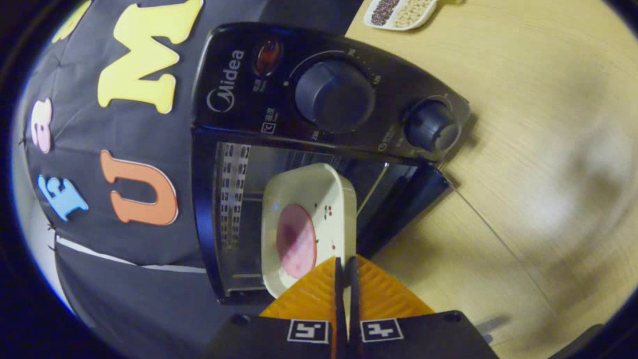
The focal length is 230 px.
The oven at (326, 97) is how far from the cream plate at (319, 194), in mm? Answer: 94 millimeters
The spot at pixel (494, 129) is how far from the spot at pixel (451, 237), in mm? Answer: 114 millimeters
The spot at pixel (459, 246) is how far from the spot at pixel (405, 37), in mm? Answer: 290 millimeters
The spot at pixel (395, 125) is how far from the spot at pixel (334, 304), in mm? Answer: 114 millimeters
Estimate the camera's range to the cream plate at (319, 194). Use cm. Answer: 16.1 centimeters
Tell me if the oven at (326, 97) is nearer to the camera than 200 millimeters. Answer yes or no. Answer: Yes
